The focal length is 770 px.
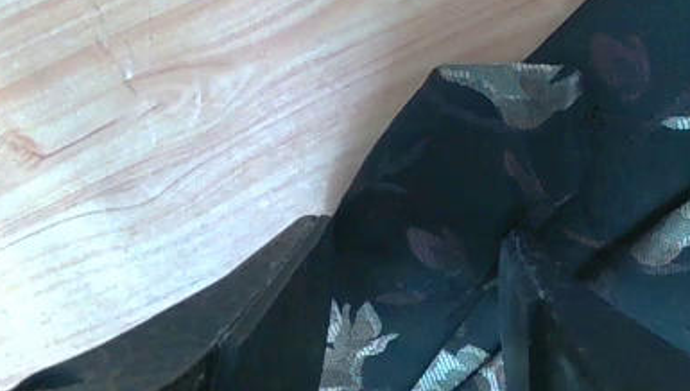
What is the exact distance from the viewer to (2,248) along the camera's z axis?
0.594 ft

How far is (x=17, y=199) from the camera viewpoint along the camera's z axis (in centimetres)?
17.5

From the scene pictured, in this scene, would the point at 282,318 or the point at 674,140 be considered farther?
the point at 674,140

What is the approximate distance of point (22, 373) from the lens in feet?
0.638

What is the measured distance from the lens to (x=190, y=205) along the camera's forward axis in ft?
0.543

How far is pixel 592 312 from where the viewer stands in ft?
0.309

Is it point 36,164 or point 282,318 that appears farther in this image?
point 36,164

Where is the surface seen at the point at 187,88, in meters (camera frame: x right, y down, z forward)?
(-0.030, -0.021, 0.155)

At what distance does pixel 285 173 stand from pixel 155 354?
0.242 ft

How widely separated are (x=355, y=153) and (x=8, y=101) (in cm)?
7.3

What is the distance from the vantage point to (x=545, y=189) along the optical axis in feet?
0.459

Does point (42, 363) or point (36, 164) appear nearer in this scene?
point (36, 164)

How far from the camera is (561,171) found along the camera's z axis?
13.9cm

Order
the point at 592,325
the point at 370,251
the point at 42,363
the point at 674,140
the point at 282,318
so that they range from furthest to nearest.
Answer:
the point at 42,363 → the point at 370,251 → the point at 674,140 → the point at 282,318 → the point at 592,325

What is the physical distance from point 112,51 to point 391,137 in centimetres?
5.8

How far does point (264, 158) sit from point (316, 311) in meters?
0.037

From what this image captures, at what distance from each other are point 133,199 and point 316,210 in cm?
3.9

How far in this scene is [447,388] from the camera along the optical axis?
0.163 meters

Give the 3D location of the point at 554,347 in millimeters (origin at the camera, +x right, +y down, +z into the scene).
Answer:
(24, 17, 86)

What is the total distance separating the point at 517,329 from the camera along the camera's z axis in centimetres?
11.1

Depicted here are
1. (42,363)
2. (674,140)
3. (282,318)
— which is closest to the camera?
(282,318)

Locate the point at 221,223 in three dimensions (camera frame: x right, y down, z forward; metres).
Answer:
(-0.025, 0.005, 0.166)

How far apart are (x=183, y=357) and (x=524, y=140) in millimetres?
77
